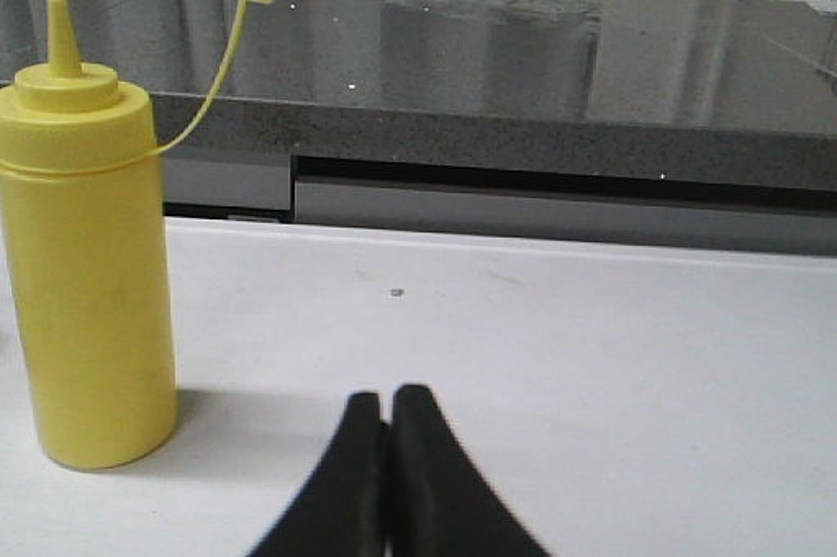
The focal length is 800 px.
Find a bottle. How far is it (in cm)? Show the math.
Location: (74, 159)
Edge pixels: (5, 243), (162, 219)
Apparent span = √((162 − 5)² + (243 − 219)²) = 159 px
Actual span ≈ 5.9 cm
Distance from the camera = focal length × actual span / apparent span = 800 × 5.9 / 159 = 29.7 cm
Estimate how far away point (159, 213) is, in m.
0.337
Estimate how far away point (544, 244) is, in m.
0.587
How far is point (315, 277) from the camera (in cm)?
52.8
